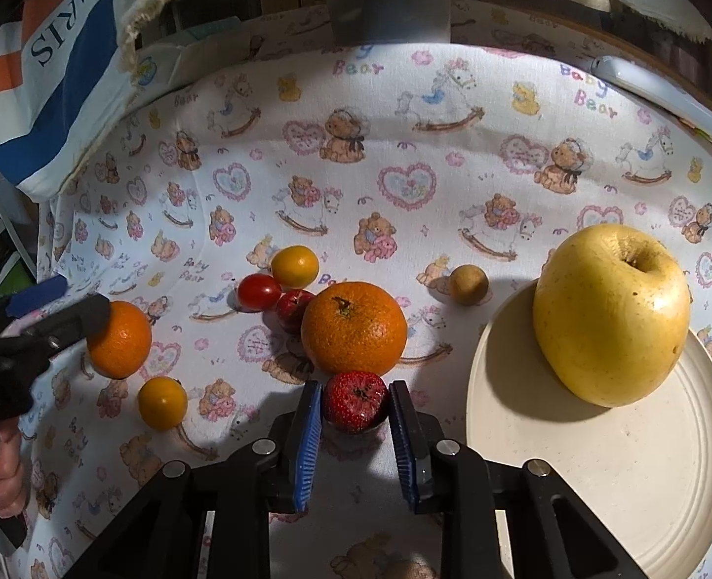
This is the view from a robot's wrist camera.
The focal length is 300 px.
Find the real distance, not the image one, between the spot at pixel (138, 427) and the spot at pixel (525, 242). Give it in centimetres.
26.6 centimeters
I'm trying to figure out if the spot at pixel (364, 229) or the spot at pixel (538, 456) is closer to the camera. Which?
The spot at pixel (538, 456)
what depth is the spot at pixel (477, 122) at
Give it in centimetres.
13.7 centimeters
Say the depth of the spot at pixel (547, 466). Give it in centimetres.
5.9 centimeters
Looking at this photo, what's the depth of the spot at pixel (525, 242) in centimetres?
17.7 centimeters
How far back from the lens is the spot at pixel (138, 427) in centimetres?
12.7 centimeters
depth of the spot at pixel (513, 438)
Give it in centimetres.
10.8 centimeters
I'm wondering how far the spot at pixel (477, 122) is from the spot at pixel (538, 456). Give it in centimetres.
16.7 centimeters
